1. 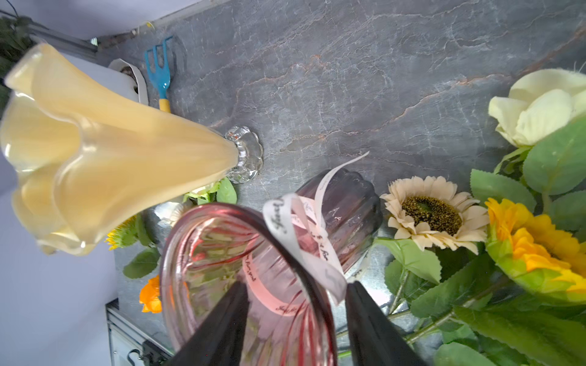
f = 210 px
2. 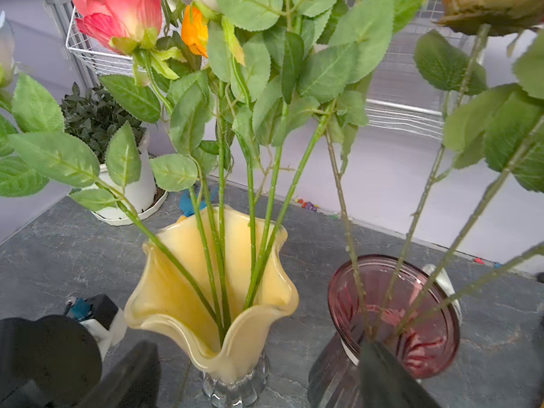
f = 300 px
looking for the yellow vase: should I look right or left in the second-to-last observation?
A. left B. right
A. left
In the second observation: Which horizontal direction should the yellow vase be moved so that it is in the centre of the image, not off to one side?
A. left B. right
B. right
